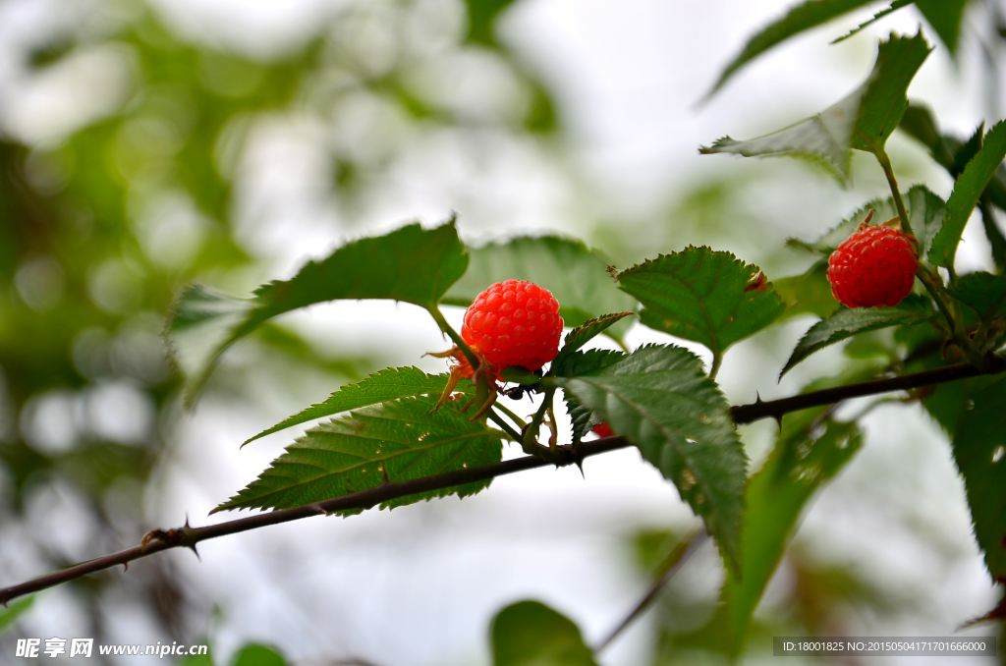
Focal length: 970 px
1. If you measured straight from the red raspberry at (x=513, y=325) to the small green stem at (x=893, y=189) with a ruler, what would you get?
59mm
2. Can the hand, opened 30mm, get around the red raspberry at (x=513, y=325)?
yep
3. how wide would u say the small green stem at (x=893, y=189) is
1mm
